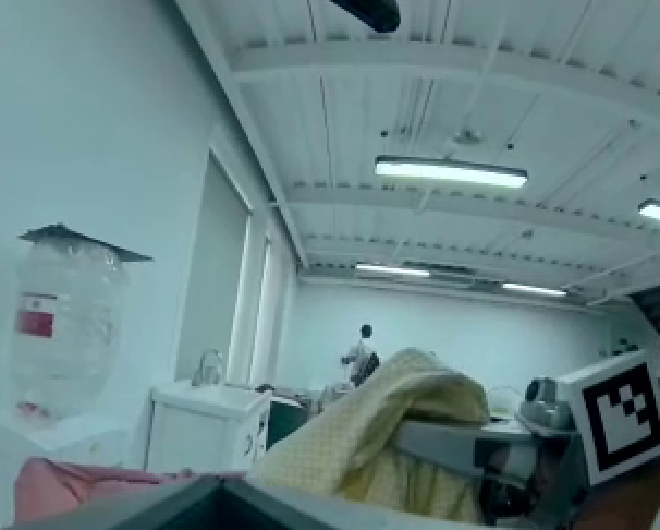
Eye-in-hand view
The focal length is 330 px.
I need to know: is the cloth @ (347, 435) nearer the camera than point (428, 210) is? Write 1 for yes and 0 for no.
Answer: 1
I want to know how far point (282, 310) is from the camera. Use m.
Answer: 4.53
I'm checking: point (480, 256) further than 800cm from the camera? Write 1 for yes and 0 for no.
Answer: 0
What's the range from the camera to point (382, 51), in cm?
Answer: 179
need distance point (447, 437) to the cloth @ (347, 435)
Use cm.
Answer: 7
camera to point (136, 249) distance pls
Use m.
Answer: 1.22
